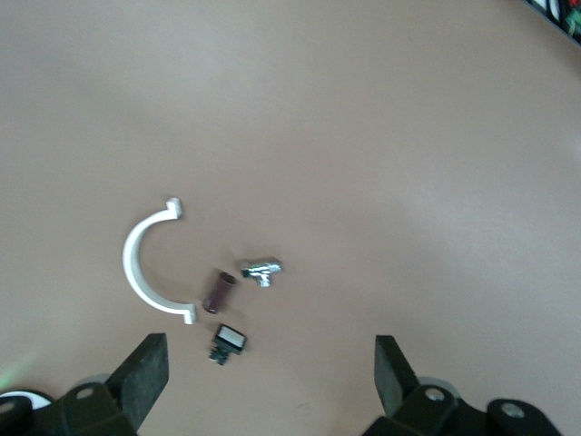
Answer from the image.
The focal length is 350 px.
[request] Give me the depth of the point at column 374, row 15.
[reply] 18.5 inches
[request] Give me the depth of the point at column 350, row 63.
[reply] 19.1 inches
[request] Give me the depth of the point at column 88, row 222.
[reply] 21.5 inches
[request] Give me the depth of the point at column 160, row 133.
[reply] 20.2 inches
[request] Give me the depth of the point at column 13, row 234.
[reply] 21.8 inches
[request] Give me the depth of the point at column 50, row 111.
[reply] 20.0 inches
